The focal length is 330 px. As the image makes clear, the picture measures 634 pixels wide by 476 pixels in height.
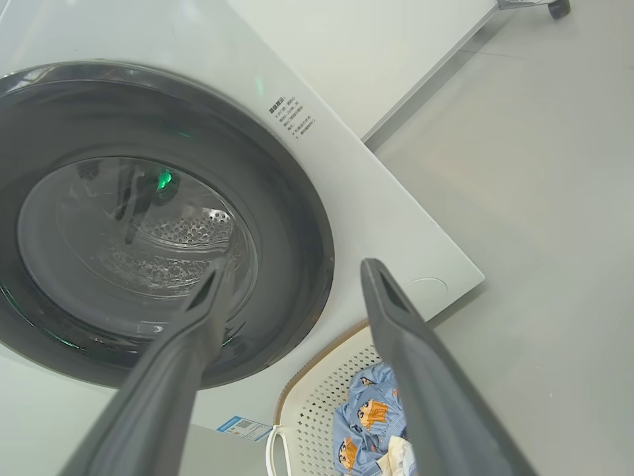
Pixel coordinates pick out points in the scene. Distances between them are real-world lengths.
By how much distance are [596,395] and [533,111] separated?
58.8cm

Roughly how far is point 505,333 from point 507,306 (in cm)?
4.7

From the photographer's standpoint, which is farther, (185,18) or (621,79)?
(621,79)

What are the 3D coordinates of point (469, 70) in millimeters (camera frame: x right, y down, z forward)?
(437, -485, 1024)

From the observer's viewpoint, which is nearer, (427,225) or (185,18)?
(185,18)

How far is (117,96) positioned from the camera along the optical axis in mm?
280

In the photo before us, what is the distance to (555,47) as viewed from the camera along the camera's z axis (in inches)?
32.15

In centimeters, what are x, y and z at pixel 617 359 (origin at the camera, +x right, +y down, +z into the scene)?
(36.5, 14.8, 40.9)

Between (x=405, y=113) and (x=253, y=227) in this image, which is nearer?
(x=253, y=227)

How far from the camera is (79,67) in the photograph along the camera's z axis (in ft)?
0.873

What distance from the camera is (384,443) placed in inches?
17.53

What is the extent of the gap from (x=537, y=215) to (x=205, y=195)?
0.557m

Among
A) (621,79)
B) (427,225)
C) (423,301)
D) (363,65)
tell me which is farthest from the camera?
(363,65)

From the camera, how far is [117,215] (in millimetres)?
381

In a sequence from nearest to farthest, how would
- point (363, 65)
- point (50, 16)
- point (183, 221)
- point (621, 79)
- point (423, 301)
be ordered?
point (50, 16) → point (183, 221) → point (423, 301) → point (621, 79) → point (363, 65)

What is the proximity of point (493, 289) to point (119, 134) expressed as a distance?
1.935 feet

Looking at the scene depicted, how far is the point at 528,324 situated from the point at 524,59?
2.313 feet

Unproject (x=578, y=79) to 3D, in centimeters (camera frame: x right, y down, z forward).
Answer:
(52.3, -31.7, 71.2)

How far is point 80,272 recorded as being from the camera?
38.6 cm

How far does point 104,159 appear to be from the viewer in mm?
334

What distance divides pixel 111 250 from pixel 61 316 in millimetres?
112

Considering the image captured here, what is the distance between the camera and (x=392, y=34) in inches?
39.20

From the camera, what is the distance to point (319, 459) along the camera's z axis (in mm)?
530
